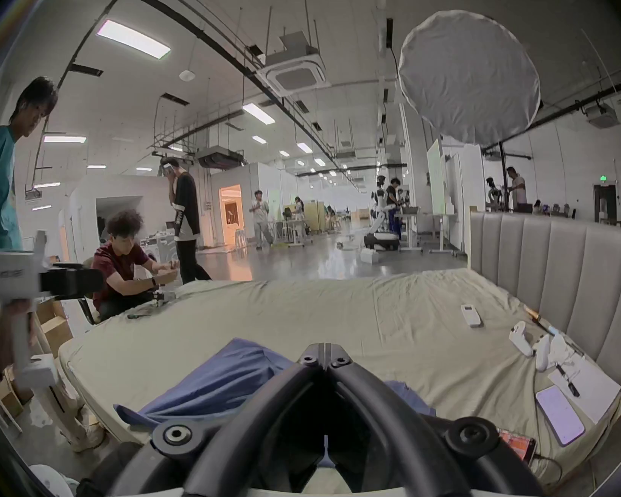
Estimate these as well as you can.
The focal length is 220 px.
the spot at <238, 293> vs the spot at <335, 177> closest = The spot at <238, 293>
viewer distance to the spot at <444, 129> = 104 centimetres
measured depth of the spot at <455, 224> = 342 centimetres
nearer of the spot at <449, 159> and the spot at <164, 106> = The spot at <449, 159>
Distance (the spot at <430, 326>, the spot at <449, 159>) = 410 centimetres
